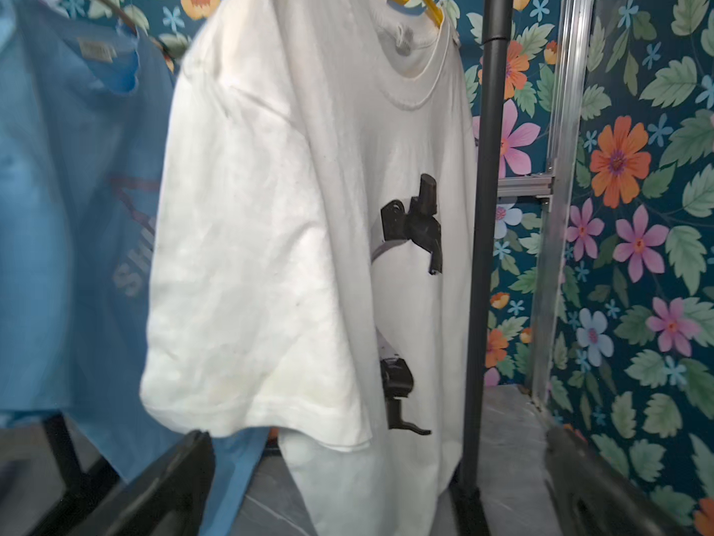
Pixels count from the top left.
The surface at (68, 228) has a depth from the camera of 26 centimeters.
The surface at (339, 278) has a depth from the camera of 24 centimeters.
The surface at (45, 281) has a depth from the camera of 25 centimeters.
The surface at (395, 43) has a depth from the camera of 31 centimeters.
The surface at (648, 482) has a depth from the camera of 45 centimeters.
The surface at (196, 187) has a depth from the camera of 19 centimeters.
